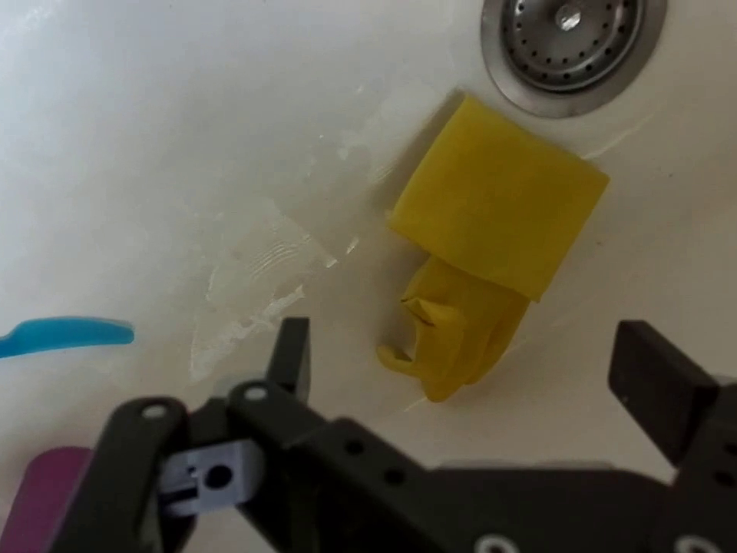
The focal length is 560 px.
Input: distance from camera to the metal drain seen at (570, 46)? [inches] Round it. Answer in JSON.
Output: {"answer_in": 14}
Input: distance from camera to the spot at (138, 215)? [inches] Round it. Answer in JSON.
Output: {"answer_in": 14}
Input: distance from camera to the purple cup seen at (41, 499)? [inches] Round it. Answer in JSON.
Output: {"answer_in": 15}
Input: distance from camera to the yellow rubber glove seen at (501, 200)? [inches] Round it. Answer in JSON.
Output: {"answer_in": 14}
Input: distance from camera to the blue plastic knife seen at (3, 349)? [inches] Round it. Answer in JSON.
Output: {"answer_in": 15}
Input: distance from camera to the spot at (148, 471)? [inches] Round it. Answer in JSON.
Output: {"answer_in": 4}
